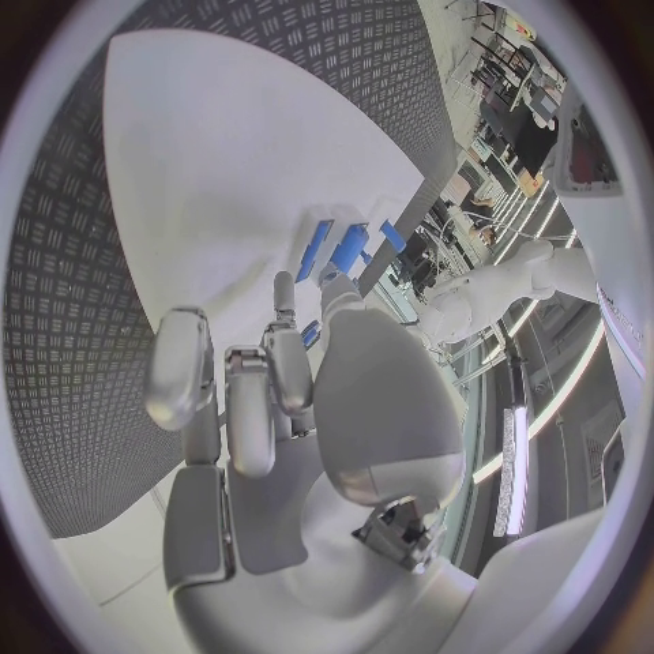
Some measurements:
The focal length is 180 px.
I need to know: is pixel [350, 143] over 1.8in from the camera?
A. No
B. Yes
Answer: B
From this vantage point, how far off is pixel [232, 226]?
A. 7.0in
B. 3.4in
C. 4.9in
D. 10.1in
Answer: B
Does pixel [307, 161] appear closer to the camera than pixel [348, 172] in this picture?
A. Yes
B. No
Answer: A
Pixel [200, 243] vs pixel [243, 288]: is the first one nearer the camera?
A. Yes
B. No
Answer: A
